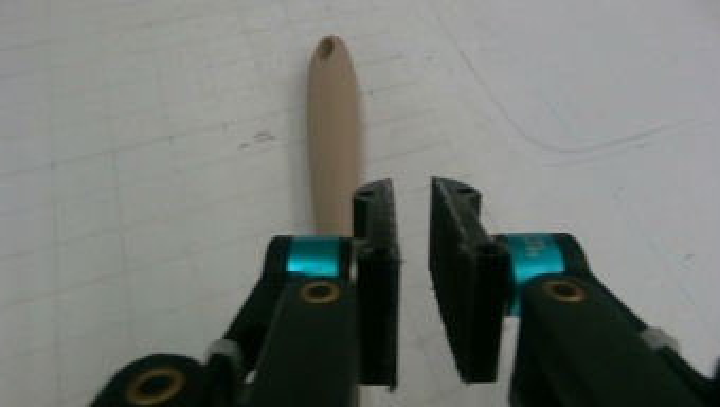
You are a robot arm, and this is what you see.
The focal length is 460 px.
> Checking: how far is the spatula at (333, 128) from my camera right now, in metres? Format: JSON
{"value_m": 0.198}
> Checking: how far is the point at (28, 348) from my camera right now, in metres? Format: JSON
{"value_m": 0.151}
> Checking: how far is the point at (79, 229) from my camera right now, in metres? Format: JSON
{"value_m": 0.173}
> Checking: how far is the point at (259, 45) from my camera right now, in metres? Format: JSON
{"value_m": 0.231}
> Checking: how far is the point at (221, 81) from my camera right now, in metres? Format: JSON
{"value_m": 0.217}
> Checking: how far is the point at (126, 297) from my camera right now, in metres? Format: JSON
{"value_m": 0.161}
